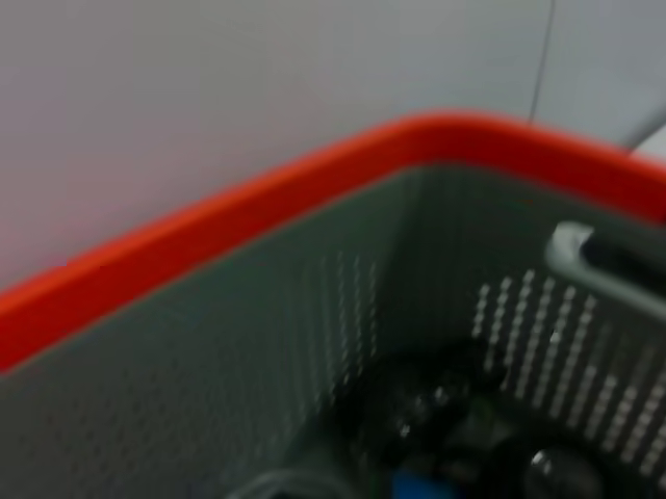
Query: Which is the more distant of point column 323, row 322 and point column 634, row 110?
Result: point column 634, row 110
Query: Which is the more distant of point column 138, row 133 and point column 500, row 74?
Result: point column 500, row 74
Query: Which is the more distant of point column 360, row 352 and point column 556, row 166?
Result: point column 360, row 352
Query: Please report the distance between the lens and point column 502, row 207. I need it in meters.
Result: That's 0.300 m.
